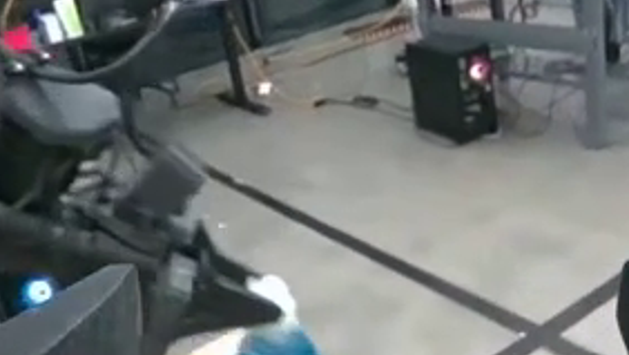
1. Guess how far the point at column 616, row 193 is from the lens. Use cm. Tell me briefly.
Roughly 297 centimeters.
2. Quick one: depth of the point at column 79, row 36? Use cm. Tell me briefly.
420 centimeters.
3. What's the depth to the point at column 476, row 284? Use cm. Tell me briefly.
Maybe 254 centimeters.
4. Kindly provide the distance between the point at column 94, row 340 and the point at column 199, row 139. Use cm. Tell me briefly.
approx 464 centimeters
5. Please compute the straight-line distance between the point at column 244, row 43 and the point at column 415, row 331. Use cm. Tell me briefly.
Just about 333 centimeters.
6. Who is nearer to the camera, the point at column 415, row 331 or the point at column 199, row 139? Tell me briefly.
The point at column 415, row 331 is nearer.
